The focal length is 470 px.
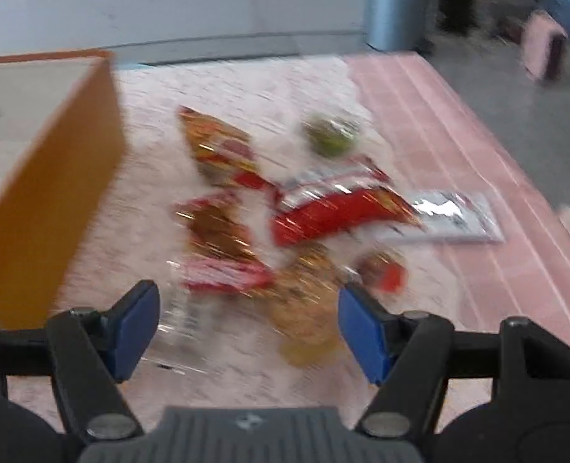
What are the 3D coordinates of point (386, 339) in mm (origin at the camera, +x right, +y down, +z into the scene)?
(21, 23, 97)

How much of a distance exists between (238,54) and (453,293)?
1437mm

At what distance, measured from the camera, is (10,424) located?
0.175 feet

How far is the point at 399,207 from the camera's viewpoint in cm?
39.2

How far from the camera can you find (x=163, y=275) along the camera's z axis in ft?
1.18

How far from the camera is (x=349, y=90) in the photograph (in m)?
0.58

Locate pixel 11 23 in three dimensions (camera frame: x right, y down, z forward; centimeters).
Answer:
(-106.1, -79.0, 147.1)

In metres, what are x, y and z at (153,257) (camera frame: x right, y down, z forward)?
(-0.107, 0.023, 0.373)

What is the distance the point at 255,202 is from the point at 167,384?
0.19 meters

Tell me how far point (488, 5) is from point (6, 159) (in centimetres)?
208.9

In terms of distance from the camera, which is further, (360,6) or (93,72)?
(360,6)

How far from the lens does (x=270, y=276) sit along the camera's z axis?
0.34 meters

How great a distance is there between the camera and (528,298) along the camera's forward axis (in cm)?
34.7

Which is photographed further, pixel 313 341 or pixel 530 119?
pixel 530 119

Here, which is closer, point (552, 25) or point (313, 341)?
point (313, 341)

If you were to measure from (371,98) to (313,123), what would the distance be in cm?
15.9

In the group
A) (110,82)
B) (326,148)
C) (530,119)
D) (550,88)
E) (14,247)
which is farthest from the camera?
(550,88)

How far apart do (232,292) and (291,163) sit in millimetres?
179

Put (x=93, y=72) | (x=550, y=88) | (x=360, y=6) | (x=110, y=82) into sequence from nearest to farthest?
(x=93, y=72) < (x=110, y=82) < (x=550, y=88) < (x=360, y=6)

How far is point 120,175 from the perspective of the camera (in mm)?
447

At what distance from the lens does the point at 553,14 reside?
1.89 meters

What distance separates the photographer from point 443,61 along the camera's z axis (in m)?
1.60

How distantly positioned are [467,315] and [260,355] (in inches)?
6.25
